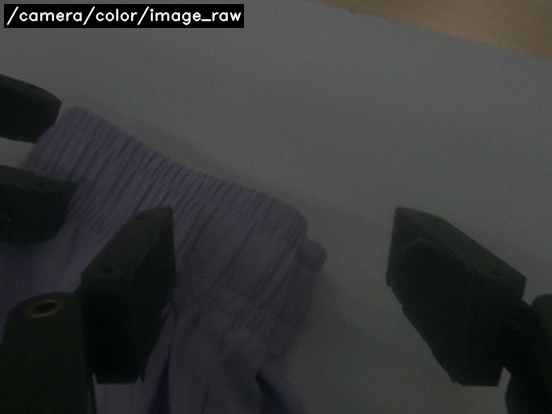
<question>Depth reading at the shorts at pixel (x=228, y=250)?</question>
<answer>4.9 in, roughly.</answer>
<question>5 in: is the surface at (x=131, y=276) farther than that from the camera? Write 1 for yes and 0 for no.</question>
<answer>0</answer>
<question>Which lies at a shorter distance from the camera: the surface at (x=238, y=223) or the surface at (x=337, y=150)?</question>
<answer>The surface at (x=238, y=223).</answer>
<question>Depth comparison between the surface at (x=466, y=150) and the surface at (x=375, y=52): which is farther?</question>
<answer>It would be the surface at (x=375, y=52).</answer>
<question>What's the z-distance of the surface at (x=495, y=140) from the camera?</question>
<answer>Maybe 6.8 in.</answer>
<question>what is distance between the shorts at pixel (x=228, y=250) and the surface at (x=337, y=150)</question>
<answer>I get 3.1 in.</answer>
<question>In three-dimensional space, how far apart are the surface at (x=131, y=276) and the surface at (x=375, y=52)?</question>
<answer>I'd say 7.3 in.</answer>
